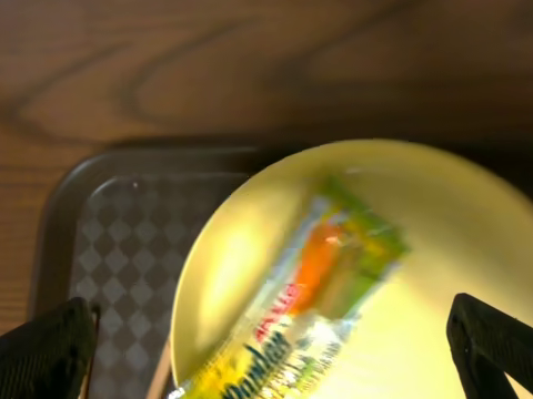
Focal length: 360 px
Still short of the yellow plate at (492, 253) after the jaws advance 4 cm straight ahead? yes
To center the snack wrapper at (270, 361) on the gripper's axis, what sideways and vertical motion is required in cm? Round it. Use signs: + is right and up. +0, -7
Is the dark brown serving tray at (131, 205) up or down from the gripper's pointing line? down
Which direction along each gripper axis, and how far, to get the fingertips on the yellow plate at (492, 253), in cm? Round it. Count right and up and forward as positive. +11, -2, +7
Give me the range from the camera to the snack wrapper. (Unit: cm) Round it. 17
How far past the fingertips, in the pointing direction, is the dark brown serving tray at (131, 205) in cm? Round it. 12
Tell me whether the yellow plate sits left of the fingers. no
